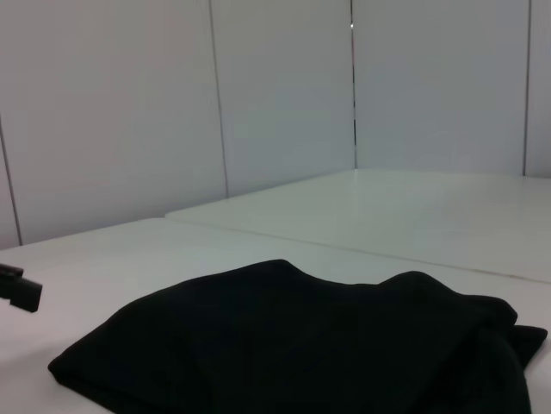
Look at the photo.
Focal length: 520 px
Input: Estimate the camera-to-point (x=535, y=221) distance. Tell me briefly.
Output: 710mm, roughly.
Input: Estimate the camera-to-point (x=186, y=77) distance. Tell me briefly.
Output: 961mm, roughly.
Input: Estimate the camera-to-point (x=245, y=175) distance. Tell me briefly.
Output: 1086mm, roughly.
